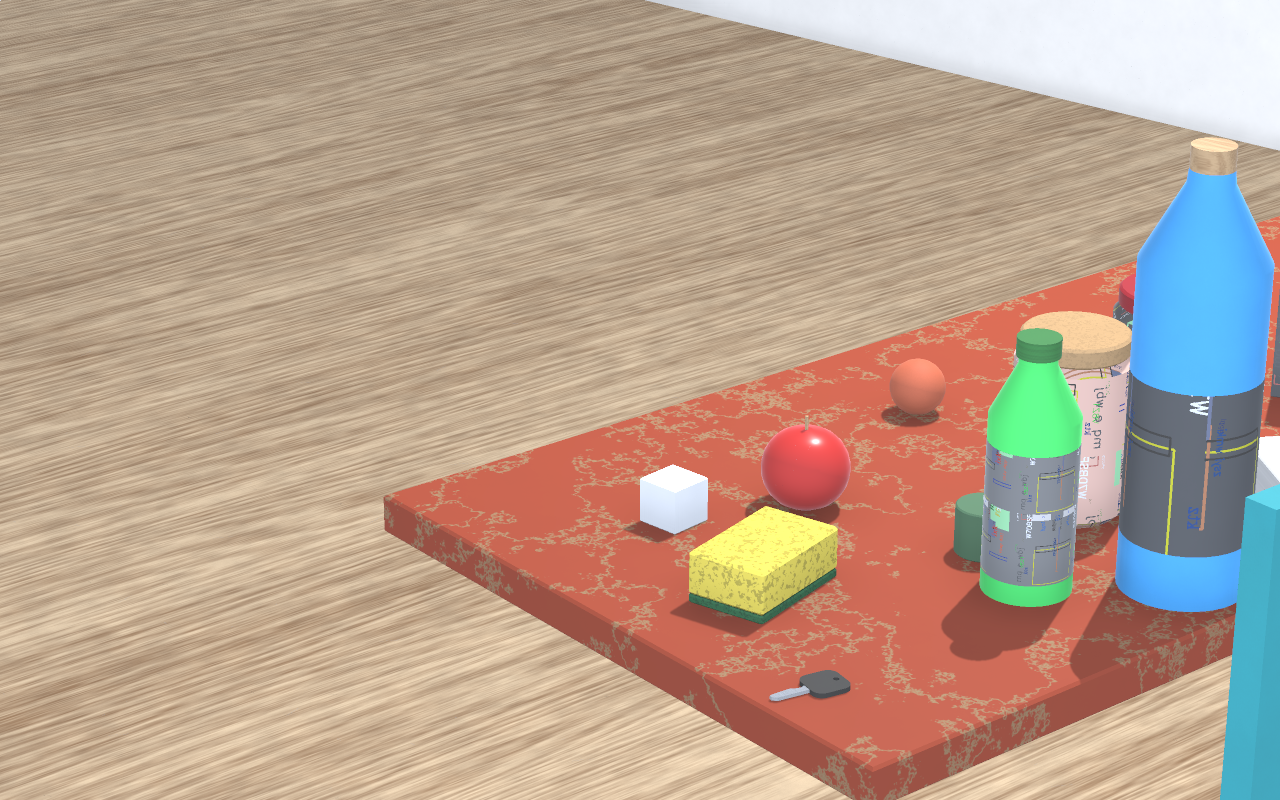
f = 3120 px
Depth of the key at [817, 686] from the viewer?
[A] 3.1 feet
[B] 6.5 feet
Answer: [B] 6.5 feet
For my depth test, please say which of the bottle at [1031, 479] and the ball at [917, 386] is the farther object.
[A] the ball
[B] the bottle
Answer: [A] the ball
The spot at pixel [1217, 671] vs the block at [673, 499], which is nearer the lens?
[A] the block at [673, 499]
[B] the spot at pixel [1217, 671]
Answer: [A] the block at [673, 499]
